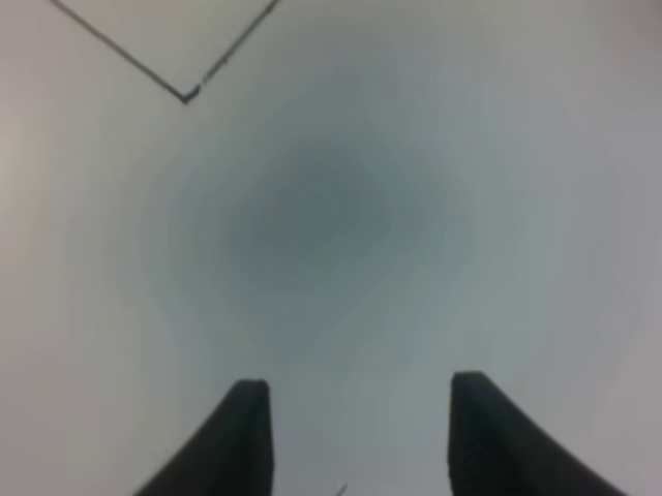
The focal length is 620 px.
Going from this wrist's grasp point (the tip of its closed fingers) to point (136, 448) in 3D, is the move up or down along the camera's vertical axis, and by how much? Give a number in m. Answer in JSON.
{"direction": "down", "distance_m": 0.062}

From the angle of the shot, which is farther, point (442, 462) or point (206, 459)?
point (442, 462)

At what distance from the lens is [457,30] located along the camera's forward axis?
0.315 m

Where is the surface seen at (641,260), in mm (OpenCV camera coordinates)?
(193, 5, 388)

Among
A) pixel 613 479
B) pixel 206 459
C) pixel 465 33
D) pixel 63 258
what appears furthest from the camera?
pixel 613 479

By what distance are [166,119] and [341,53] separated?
8.8 cm

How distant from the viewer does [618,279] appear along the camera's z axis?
1.260ft

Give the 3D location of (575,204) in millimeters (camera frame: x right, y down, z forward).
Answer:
(143, -28, 363)

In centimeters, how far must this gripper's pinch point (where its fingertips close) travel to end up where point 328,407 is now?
21.5

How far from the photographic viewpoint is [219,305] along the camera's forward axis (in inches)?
11.70

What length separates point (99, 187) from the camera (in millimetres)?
268

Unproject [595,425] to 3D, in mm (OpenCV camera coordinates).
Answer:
(169, 110, 399)

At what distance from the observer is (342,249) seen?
0.315 m

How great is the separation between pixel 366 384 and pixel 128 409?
121 mm

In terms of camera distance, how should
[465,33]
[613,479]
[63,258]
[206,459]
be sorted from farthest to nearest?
[613,479], [465,33], [63,258], [206,459]

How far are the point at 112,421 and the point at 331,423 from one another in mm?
110

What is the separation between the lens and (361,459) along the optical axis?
342mm

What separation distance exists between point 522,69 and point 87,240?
23.5 cm

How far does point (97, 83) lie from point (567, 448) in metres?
0.338

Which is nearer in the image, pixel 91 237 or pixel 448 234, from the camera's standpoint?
pixel 91 237

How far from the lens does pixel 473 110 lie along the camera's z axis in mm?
328

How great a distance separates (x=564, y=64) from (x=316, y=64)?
0.143m

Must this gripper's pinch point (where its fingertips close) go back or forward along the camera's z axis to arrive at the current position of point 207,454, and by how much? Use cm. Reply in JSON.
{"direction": "back", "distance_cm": 3.2}

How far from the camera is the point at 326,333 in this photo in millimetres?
321

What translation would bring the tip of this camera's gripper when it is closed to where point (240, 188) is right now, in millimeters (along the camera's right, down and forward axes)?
(-46, -60, 171)

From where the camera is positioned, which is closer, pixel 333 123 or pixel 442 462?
pixel 333 123

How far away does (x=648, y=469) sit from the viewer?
0.420 meters
